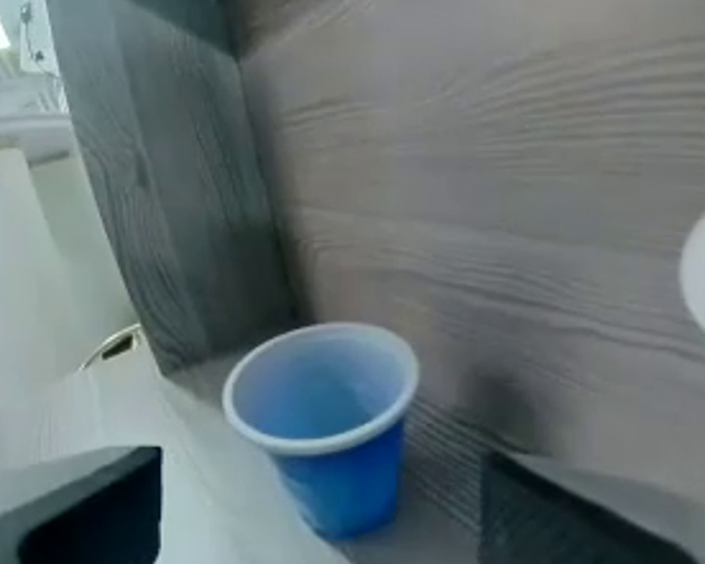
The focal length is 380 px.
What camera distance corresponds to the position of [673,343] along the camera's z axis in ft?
0.37

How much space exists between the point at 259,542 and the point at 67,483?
13.8 centimetres

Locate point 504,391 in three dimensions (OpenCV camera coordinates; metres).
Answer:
(0.076, 0.055, 0.186)

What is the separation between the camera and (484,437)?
0.20m

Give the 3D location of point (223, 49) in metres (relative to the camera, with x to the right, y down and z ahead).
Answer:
(-0.097, -0.180, 0.257)

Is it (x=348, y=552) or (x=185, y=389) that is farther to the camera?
(x=185, y=389)

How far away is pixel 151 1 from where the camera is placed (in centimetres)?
21.5

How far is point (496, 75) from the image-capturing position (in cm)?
12.7

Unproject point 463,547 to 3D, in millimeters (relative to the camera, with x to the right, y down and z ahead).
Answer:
(50, 115, 148)

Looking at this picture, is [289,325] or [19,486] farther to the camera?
[289,325]

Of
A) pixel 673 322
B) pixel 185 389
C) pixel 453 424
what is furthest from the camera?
pixel 185 389

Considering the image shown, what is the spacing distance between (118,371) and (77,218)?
115.1 centimetres

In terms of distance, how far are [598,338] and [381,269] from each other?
0.12m

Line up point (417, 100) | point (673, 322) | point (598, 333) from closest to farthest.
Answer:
1. point (673, 322)
2. point (598, 333)
3. point (417, 100)

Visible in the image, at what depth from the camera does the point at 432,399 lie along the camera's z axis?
235mm

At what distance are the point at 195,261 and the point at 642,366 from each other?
0.29 metres

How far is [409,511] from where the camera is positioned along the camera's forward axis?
169mm

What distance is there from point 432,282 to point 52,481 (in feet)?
0.58

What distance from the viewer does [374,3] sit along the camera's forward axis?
0.15m

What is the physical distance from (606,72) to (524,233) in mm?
66

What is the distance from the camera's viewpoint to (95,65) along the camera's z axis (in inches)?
8.21

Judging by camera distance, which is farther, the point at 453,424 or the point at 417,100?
the point at 453,424

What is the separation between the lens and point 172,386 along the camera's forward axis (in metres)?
0.28
